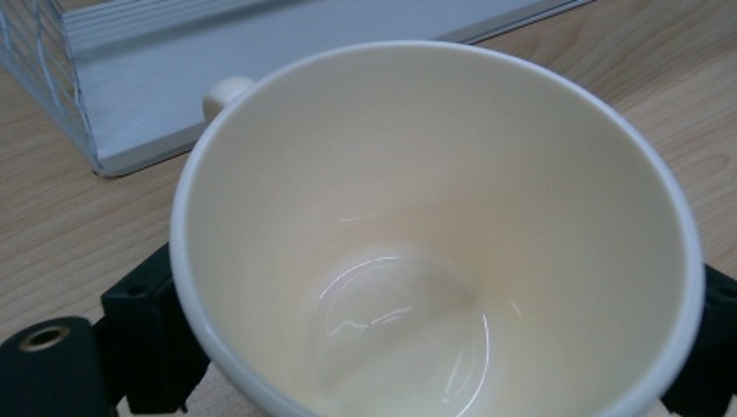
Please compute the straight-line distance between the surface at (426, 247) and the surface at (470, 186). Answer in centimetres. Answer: 3.3 centimetres
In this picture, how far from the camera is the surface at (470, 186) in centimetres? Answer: 10.5 centimetres
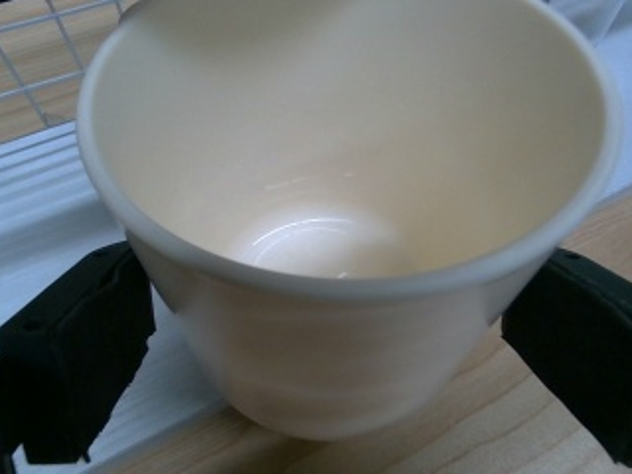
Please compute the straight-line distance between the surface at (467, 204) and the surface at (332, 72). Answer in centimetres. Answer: 4.4 centimetres
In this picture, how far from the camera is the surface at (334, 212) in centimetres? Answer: 15.1 centimetres
